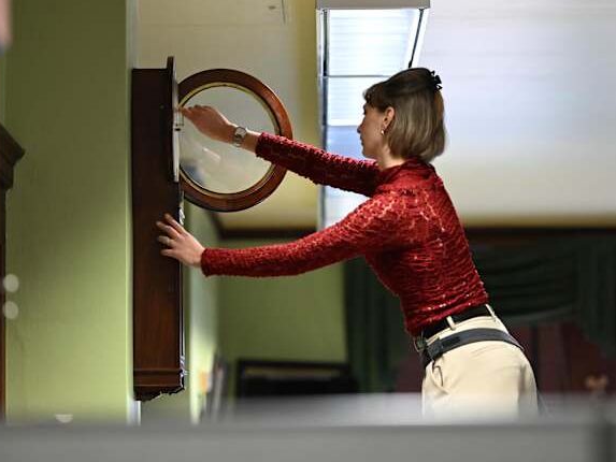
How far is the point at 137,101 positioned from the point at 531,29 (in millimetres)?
3374

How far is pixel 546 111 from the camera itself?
12.1 m

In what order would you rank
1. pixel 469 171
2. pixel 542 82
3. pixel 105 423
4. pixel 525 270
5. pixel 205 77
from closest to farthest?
1. pixel 105 423
2. pixel 205 77
3. pixel 542 82
4. pixel 469 171
5. pixel 525 270

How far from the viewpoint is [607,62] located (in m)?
10.4

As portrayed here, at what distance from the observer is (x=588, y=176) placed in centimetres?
1545

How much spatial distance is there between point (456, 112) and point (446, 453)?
9.58 metres

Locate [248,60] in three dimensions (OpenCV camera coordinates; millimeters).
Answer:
(-215, -621, 9694)

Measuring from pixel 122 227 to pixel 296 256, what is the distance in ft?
3.43

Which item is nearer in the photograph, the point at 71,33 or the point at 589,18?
the point at 71,33

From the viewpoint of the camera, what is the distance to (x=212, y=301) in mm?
17341

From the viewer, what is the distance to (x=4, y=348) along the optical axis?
6.26m

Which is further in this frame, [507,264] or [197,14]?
[507,264]

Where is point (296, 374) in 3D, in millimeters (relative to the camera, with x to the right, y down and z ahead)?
(-82, 996, 18469)

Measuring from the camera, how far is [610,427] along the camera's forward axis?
101 inches

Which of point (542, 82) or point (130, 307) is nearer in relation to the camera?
point (130, 307)

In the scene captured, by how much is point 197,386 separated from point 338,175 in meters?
8.49

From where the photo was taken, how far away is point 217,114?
6269mm

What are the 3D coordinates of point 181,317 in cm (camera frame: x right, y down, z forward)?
(-29, 20, 612)

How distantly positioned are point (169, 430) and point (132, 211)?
368 centimetres

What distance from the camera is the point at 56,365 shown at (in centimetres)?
627

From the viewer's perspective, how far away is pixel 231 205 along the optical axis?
635cm

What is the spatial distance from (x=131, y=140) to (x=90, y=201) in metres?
0.17

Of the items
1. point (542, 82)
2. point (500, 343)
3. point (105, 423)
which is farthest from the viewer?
point (542, 82)
